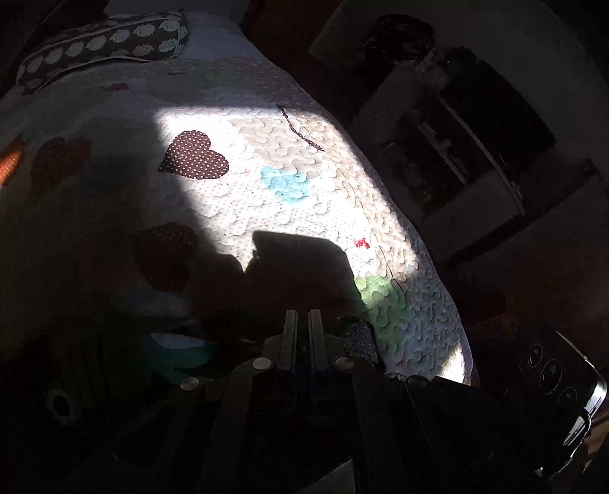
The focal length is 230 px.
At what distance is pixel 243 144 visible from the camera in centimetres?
25.2

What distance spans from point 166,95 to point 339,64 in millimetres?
2611

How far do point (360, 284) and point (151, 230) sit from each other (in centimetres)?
20.7

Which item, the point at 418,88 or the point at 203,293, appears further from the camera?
the point at 418,88

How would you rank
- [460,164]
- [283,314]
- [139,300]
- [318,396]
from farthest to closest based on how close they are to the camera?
[460,164] → [283,314] → [139,300] → [318,396]

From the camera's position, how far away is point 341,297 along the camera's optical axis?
0.220 m

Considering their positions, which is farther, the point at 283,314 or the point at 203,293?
the point at 283,314

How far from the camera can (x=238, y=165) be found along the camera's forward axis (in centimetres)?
23.4

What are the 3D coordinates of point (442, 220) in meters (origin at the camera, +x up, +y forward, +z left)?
(0.211, 1.224, -0.851)

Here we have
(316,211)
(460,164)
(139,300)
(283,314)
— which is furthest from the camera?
(460,164)

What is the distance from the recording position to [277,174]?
0.253 metres

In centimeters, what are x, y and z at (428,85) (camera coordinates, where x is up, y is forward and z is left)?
(104.7, 99.2, -77.0)

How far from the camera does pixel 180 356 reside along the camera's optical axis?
125 mm

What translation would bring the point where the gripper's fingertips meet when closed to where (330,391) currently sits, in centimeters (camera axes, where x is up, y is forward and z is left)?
(-1.4, -5.7, -1.0)

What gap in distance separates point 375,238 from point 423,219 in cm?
126.7

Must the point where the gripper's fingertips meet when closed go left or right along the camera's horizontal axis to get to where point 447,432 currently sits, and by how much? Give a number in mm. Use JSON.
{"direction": "right", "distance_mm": 40}

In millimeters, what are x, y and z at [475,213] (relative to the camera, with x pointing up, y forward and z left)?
(238, 1037, -974)

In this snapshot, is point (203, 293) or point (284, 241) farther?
point (284, 241)

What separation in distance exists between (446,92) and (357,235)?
1642mm

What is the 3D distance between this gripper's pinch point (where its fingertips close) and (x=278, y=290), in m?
0.069

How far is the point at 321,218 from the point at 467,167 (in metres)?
1.251

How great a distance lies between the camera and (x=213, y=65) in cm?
32.0

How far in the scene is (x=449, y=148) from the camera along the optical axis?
1056mm

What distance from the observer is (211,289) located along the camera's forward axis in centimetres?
17.1

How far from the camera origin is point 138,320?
0.134 metres

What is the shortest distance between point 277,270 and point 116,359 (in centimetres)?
15.0

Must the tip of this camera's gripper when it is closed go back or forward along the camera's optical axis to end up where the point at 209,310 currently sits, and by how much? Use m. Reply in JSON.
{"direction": "forward", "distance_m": 0.033}
